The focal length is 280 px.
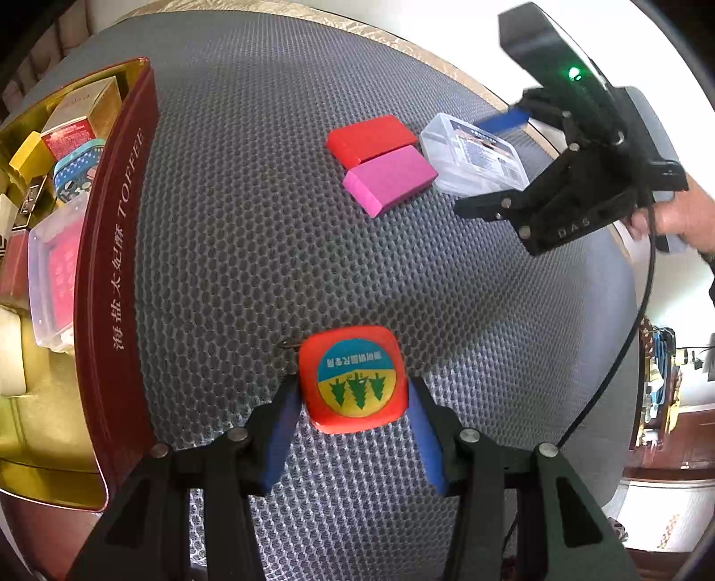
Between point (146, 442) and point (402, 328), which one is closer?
point (146, 442)

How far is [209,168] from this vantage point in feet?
0.387

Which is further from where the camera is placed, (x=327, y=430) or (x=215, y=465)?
(x=327, y=430)

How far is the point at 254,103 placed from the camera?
0.133 m

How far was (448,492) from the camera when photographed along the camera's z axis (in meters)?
0.061

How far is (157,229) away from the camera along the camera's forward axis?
10.7cm

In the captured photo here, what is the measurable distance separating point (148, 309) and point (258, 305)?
2.16 inches

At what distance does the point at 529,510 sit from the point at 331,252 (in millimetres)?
134

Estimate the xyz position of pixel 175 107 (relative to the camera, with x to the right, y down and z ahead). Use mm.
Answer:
(-115, -129, 113)

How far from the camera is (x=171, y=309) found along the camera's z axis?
0.346ft

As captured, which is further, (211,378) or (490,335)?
(490,335)

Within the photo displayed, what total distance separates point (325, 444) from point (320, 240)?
10.0 cm

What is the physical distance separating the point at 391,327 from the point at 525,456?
0.091 m

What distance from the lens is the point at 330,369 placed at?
0.348ft

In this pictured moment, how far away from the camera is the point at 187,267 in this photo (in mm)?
110

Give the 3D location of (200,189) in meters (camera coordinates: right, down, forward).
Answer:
(-0.079, -0.061, 0.116)

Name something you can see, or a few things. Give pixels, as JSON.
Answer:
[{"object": "dark red tin", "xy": [117, 250]}]

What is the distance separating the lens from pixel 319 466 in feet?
0.383
